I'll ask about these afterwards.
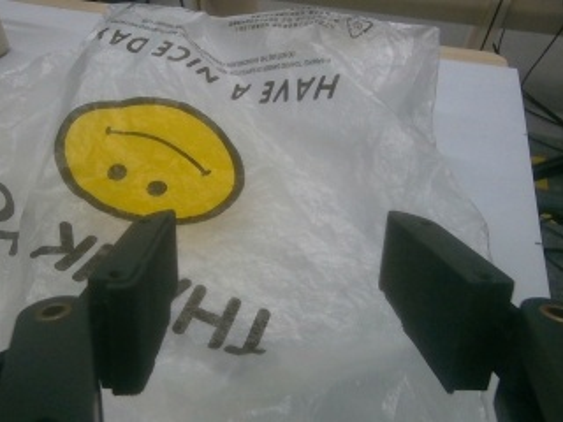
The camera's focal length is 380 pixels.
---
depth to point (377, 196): 251 millimeters
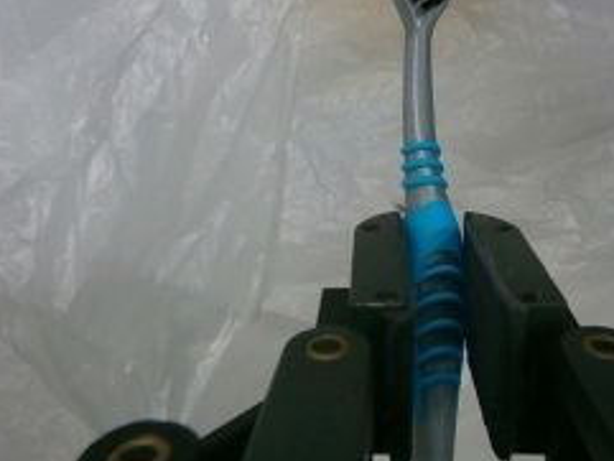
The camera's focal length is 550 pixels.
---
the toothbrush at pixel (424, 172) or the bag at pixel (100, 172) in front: the toothbrush
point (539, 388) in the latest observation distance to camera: 70 millimeters
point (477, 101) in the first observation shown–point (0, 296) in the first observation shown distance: 396 millimeters
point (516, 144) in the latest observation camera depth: 227 millimeters
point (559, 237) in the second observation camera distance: 208 millimeters
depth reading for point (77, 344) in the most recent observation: 204 millimeters
